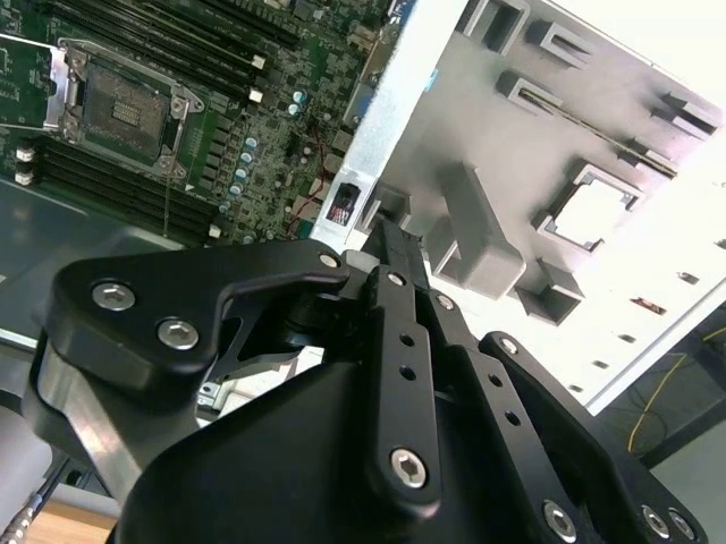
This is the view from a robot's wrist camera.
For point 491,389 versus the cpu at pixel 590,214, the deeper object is the cpu at pixel 590,214.
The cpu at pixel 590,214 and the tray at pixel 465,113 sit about 5.1 inches from each other.
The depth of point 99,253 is 13.3 inches.
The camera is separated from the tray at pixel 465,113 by 13.1 inches.
